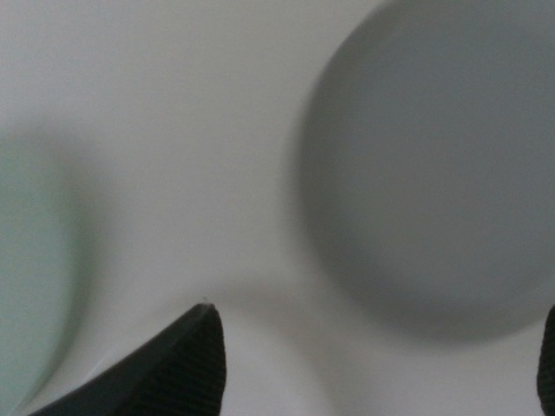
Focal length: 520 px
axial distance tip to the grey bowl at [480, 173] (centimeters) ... 15.9
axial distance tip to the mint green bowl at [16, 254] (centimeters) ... 21.6
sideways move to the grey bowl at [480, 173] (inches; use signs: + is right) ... 2.3
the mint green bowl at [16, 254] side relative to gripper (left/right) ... left
